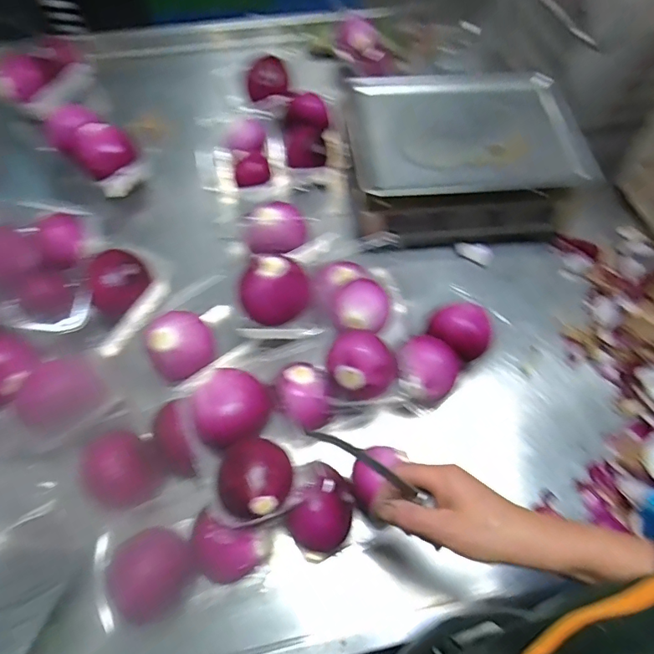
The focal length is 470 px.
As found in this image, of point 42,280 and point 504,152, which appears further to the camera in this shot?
point 504,152

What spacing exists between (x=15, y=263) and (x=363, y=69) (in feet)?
2.211

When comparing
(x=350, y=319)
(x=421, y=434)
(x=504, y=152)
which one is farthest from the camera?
(x=504, y=152)

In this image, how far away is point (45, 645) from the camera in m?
0.487

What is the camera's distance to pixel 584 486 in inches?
22.72

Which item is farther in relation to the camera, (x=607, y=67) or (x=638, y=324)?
(x=607, y=67)

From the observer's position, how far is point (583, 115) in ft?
2.688

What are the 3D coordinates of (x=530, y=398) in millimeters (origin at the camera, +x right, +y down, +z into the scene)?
(280, 98, 640)

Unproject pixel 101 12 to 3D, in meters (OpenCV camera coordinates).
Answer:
(-0.806, -1.123, 1.663)

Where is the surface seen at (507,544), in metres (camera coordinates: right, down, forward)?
(0.138, 0.167, 0.356)

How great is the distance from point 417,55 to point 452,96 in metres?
0.333

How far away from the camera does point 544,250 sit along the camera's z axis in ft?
2.392

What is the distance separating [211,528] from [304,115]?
25.33 inches

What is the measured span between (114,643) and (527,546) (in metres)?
0.457

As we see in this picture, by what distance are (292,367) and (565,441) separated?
0.371m

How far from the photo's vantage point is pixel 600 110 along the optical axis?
78.0 centimetres

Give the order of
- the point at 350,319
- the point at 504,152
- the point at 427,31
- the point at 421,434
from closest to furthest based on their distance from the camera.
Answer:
1. the point at 350,319
2. the point at 421,434
3. the point at 504,152
4. the point at 427,31

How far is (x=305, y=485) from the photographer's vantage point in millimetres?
496

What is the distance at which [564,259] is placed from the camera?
2.361 ft

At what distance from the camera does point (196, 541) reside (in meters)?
0.498

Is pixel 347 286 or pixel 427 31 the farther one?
pixel 427 31

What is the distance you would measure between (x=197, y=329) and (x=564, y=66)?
0.752 metres

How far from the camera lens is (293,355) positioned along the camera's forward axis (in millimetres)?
590
